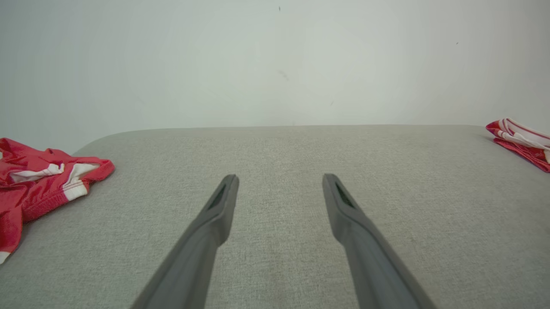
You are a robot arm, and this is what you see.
Of point (390, 102) and point (36, 200), the one with the larger depth is point (390, 102).
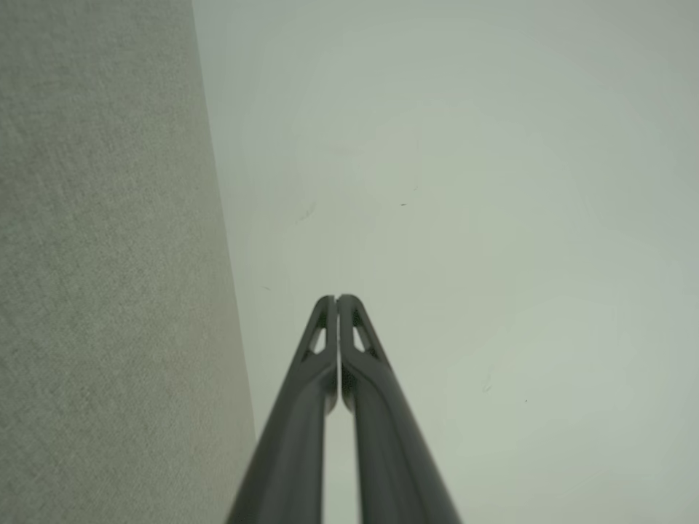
Of point (49, 153) and point (561, 52), the one with the larger depth is point (561, 52).
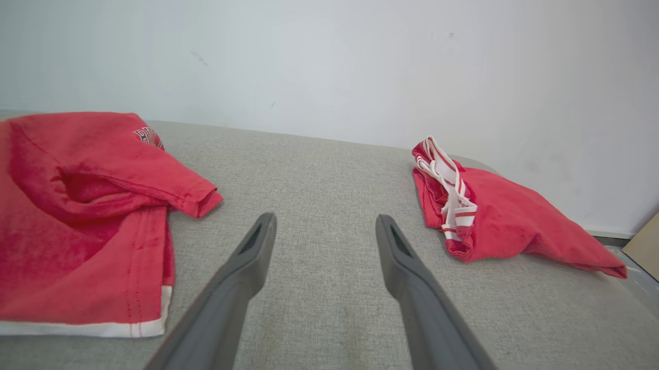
Of point (107, 351) and point (203, 307), the one with the larger depth is point (107, 351).
